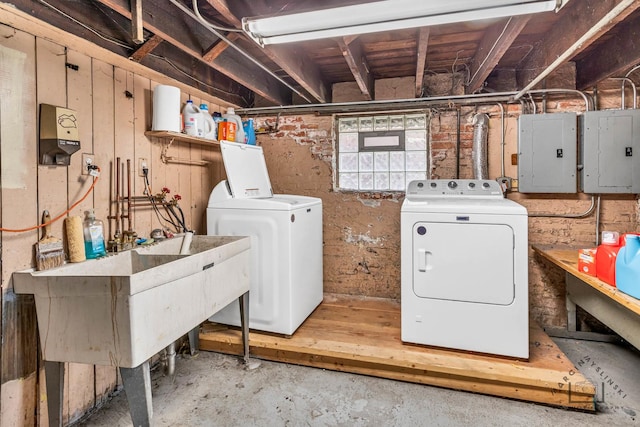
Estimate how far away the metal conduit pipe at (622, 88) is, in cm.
269.9
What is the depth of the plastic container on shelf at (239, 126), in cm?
324.8
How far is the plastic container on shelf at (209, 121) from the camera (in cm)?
284.7
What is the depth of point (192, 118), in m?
2.65
